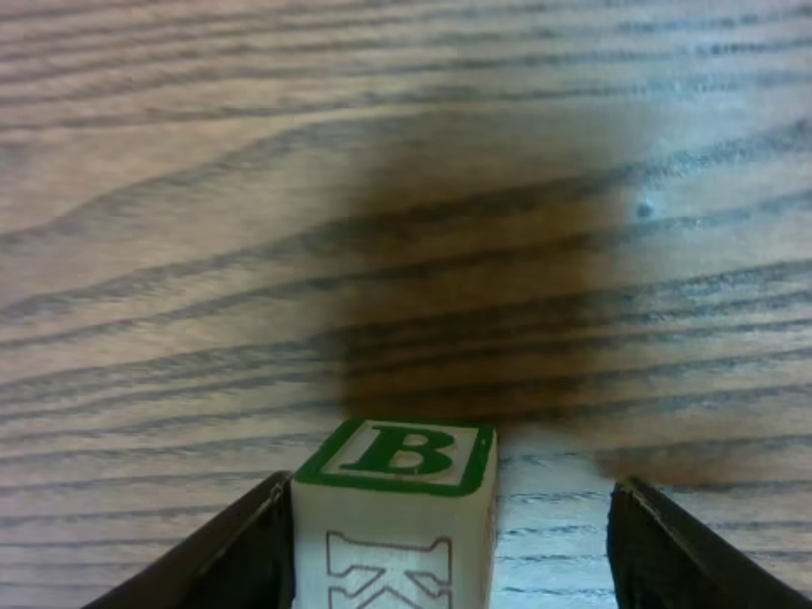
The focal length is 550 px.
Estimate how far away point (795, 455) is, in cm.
10.0
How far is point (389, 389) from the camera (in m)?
0.113
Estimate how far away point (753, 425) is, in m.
0.101
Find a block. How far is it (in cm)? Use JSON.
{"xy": [395, 482], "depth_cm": 8.2}
